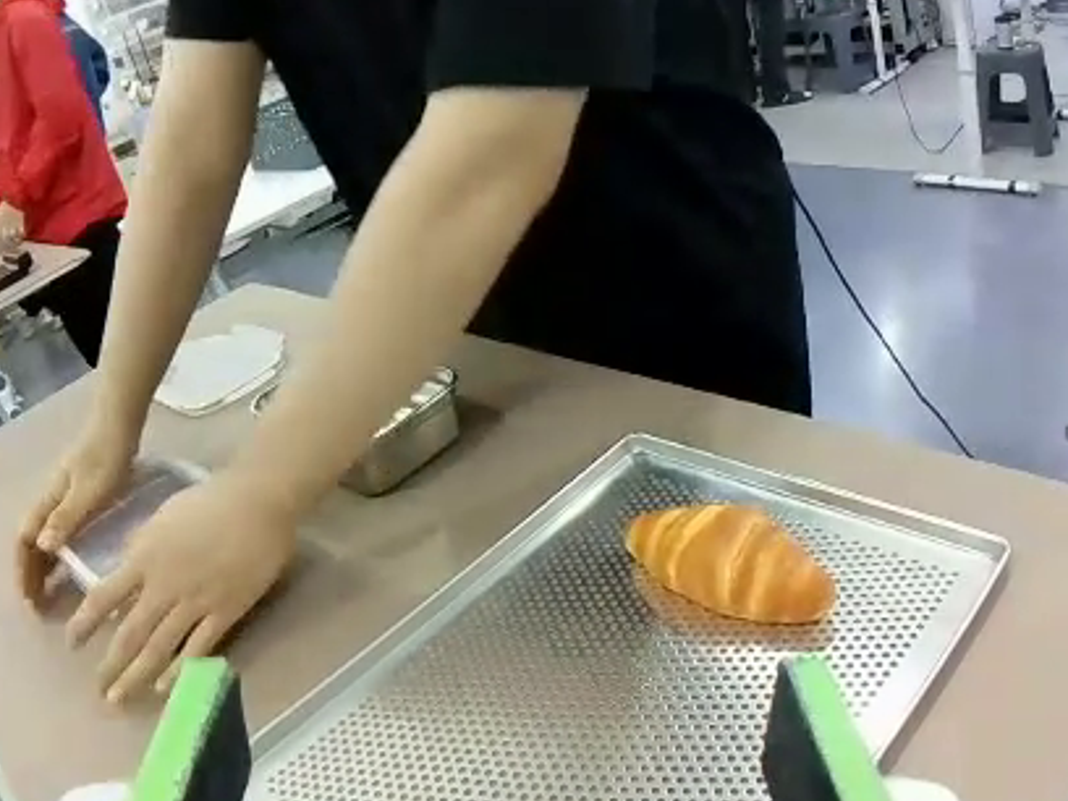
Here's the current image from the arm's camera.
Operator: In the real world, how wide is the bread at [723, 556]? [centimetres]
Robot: 6 cm
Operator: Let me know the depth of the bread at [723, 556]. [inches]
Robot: 21 in
